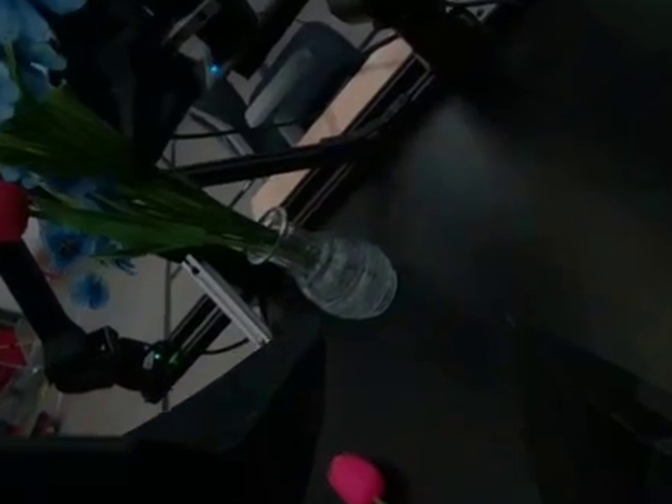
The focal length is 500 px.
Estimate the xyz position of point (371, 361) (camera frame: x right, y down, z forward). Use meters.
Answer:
(0.033, 0.099, 0.450)

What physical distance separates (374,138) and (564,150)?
0.730 ft

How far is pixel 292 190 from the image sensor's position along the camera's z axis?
2.126 feet

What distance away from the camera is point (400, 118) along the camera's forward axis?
541mm

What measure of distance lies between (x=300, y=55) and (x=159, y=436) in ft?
4.31

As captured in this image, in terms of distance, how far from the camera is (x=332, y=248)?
1.365 ft

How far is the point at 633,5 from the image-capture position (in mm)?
378

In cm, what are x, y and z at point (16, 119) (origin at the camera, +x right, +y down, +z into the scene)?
(-15.5, -6.4, 25.0)

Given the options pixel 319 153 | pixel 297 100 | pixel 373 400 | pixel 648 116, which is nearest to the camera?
pixel 648 116

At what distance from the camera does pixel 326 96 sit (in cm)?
139.9

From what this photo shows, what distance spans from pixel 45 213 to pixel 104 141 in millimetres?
50

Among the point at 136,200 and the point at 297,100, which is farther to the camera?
the point at 297,100

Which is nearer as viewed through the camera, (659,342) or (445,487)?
(659,342)

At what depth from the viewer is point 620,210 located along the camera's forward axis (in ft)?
1.06

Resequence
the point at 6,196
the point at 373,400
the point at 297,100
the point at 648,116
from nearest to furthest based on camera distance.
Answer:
1. the point at 6,196
2. the point at 648,116
3. the point at 373,400
4. the point at 297,100

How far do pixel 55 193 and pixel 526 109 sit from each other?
14.27 inches

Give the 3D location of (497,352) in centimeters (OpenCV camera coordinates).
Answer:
(11.8, 7.3, 35.5)

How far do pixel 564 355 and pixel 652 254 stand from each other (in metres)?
0.27

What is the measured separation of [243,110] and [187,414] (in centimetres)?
139.3

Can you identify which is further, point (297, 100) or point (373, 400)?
point (297, 100)

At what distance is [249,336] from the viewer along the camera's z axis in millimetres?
587

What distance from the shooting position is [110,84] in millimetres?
290

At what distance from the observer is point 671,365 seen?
0.27m
